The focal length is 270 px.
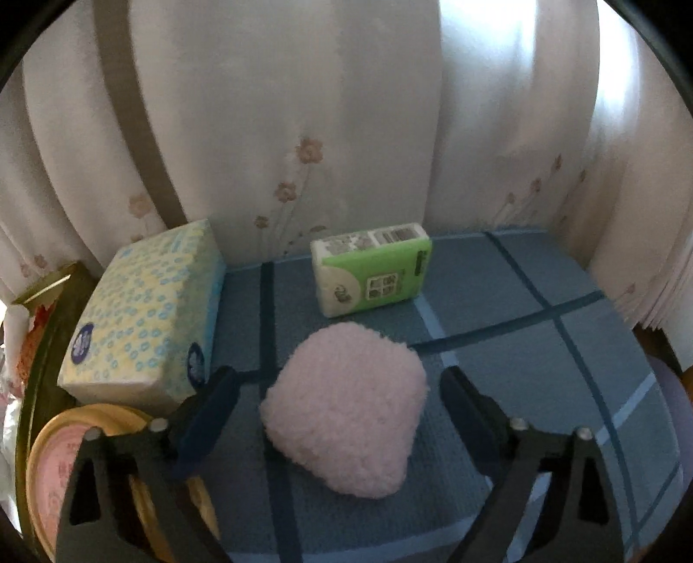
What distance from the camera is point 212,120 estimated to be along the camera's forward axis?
132 millimetres

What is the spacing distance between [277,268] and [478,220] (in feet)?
0.667

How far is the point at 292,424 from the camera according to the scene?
100 mm

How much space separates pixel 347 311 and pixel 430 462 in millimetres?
110

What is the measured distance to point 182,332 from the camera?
0.123 m

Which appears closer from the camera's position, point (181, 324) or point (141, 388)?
point (141, 388)

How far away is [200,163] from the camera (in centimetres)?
15.6

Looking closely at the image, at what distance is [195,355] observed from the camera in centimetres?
13.5

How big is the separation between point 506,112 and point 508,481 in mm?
243

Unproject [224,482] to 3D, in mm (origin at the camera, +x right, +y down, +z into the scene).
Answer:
(-61, 99, 105)

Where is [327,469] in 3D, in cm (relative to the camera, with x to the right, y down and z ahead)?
(-0.5, 6.8, 8.8)

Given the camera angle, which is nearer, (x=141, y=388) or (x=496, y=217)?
(x=141, y=388)

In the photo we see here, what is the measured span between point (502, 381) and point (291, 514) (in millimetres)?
146

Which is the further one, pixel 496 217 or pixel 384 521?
pixel 496 217

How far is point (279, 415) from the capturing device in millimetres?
104

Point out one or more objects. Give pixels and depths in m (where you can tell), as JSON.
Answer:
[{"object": "metal tray", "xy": [48, 286]}, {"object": "blue checked tablecloth", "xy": [542, 355], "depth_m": 0.150}, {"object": "pink lid", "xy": [65, 468]}, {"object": "fluffy pink puff", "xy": [347, 407], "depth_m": 0.104}, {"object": "pale flowered curtain", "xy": [347, 130], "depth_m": 0.155}]

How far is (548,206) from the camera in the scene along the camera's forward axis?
0.222m

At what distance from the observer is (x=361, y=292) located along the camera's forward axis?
0.565 ft
